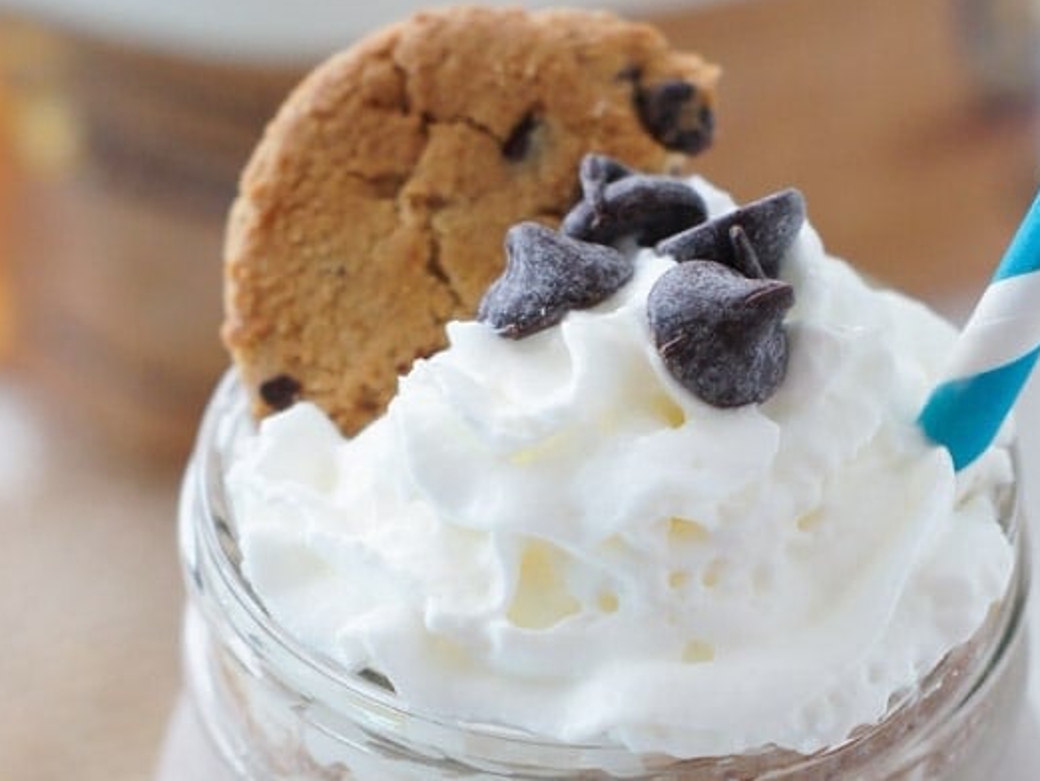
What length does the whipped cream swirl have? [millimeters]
62 millimetres

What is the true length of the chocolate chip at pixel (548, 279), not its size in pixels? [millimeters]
12 millimetres

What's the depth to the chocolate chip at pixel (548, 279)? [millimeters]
340 millimetres

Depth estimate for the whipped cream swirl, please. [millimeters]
333 millimetres

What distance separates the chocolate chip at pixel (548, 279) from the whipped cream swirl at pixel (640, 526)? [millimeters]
23 millimetres

